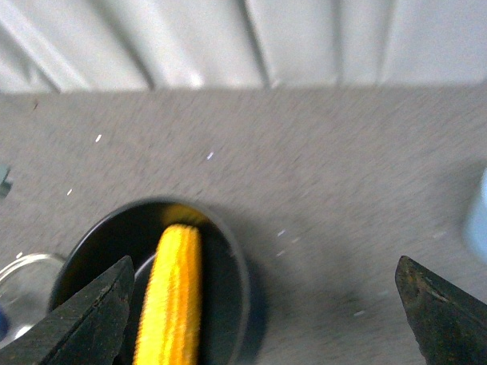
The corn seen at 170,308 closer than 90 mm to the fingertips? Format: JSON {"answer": false}
